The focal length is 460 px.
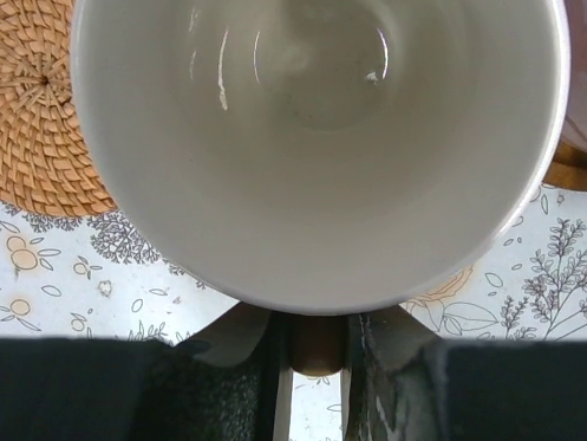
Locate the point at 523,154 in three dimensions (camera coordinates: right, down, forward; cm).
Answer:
(4.1, -1.2, 8.0)

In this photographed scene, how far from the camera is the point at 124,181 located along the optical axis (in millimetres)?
83

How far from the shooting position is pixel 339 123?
131mm

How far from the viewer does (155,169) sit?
86 millimetres

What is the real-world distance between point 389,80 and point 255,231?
6.3cm

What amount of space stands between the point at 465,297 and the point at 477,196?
13.4cm

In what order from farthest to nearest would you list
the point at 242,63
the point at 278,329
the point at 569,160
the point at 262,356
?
the point at 569,160
the point at 242,63
the point at 278,329
the point at 262,356

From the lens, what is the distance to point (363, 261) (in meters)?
0.09

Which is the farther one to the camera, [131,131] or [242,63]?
[242,63]

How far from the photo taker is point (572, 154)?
0.17 metres

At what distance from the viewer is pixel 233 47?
108 millimetres

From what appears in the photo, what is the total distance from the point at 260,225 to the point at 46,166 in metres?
0.14

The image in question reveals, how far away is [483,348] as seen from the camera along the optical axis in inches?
1.31

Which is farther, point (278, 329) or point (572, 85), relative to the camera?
point (572, 85)

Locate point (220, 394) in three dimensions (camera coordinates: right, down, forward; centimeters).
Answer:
(-0.8, 1.8, 4.9)

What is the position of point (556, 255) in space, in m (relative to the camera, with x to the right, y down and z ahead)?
(0.116, 0.016, 0.197)

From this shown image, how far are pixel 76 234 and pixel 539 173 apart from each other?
0.19 m

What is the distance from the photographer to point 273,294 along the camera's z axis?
0.08 m

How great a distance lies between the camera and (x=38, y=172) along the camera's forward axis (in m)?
0.19

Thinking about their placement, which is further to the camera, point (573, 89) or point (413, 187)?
point (573, 89)

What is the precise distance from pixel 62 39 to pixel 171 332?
130mm

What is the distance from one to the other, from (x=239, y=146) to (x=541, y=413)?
87 mm

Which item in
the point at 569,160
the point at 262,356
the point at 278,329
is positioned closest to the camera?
the point at 262,356
